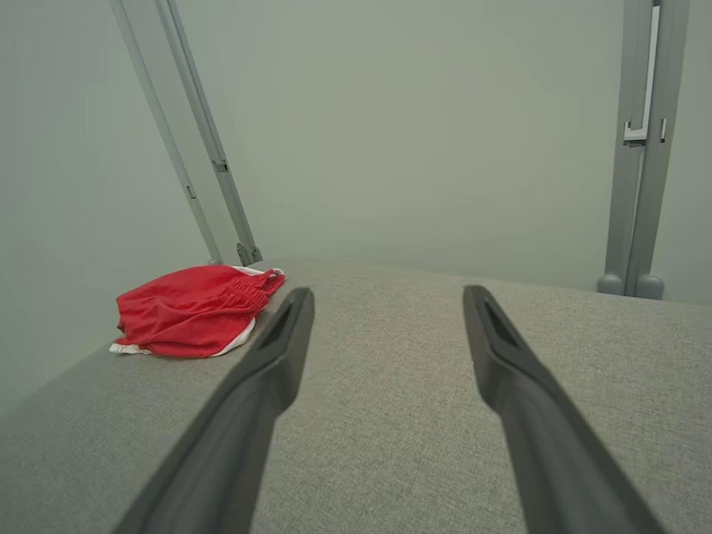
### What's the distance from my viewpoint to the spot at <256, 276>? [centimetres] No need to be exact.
Maybe 57 centimetres.

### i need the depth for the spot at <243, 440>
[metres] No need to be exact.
0.07 metres or so.

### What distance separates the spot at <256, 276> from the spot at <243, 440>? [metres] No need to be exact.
I get 0.52 metres.

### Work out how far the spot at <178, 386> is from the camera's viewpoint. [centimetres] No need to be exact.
I'd estimate 39 centimetres.

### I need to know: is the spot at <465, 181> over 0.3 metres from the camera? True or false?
True

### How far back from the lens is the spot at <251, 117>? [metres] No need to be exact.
0.91 metres.

